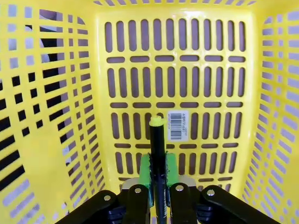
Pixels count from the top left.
1. Who's farther from the camera here, the thin black pen near (157, 137) or the spot at pixel (161, 77)?
the spot at pixel (161, 77)
2. which is nearer, the spot at pixel (157, 151) or the yellow basket near (175, 56)
the spot at pixel (157, 151)
3. camera-to-spot at pixel (264, 29) minus camera-to-spot at pixel (292, 35)?
4.1 centimeters
4. Compare the depth of the spot at pixel (140, 13) and the spot at pixel (106, 144); which is closer to the camera?
the spot at pixel (140, 13)
5. distance from camera to the spot at pixel (235, 103)?
22.1 centimeters
